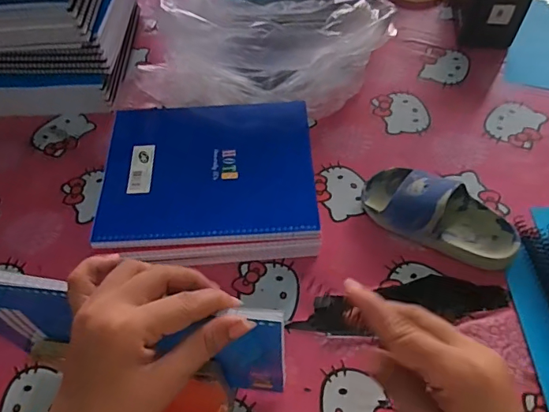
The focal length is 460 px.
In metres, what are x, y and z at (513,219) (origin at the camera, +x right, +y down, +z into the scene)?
(0.283, 0.015, 0.551)

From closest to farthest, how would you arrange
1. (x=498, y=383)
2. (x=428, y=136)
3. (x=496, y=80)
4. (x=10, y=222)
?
1. (x=498, y=383)
2. (x=10, y=222)
3. (x=428, y=136)
4. (x=496, y=80)

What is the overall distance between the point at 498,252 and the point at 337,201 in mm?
189

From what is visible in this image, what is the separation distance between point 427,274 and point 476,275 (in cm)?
5.2

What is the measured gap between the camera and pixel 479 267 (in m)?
0.519

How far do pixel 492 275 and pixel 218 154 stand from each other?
1.122 feet

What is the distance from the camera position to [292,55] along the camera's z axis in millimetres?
581

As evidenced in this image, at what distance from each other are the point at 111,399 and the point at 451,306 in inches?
14.97

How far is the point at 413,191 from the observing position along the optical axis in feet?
1.726

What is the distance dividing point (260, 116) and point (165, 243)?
0.210m

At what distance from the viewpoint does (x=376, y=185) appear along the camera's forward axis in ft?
1.886

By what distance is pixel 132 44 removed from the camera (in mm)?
751

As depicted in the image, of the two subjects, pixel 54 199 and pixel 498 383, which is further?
pixel 54 199

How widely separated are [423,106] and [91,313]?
1.843ft

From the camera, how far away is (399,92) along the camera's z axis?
26.94 inches

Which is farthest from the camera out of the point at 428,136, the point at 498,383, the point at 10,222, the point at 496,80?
the point at 496,80

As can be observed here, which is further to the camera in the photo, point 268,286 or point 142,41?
point 142,41

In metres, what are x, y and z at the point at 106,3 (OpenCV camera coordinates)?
(-0.233, -0.280, 0.624)

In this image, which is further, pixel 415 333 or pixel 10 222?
pixel 10 222

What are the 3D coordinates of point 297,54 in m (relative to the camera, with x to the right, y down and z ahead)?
(0.029, -0.192, 0.582)

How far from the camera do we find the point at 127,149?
0.558 m

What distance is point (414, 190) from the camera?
1.728 feet

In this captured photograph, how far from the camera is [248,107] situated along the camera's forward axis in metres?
0.603
